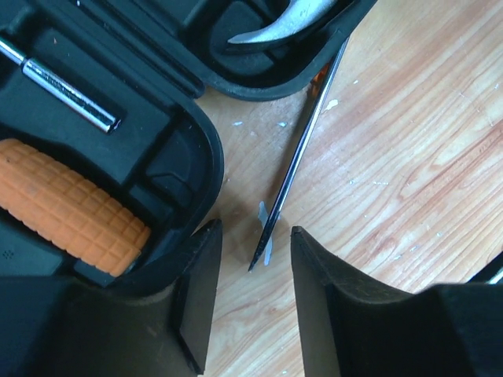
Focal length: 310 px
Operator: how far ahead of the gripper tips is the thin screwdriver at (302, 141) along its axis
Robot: About 3.1 cm
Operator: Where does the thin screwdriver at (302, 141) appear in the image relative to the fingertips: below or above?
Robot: Above
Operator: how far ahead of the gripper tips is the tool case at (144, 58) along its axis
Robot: About 2.0 cm
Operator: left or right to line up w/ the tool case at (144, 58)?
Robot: Left
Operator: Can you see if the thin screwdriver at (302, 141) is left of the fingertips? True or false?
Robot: False
